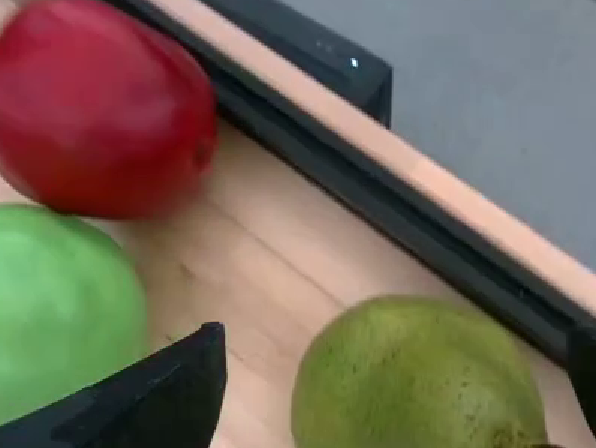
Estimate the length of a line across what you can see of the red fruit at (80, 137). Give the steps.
Physical size: about 7.2 cm
Endpoints: (43, 205), (143, 25)
Size in the image = sqrt((143 - 43)^2 + (205 - 25)^2) = 206 px
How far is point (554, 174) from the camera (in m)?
1.106
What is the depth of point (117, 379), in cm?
7.6
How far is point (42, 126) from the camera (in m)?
0.154
